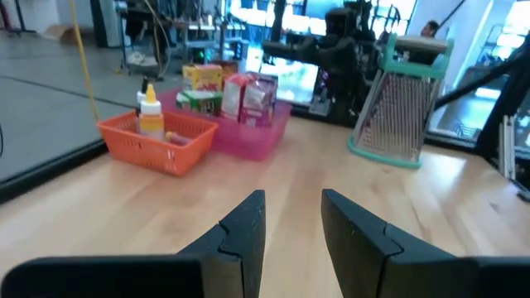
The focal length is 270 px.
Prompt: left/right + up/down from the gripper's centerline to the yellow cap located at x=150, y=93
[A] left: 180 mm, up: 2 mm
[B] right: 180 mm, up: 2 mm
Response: A

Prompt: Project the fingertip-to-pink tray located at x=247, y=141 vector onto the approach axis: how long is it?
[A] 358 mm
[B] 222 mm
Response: A

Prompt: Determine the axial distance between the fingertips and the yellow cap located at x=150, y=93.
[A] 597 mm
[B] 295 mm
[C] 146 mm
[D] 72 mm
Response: B

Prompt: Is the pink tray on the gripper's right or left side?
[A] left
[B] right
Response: A

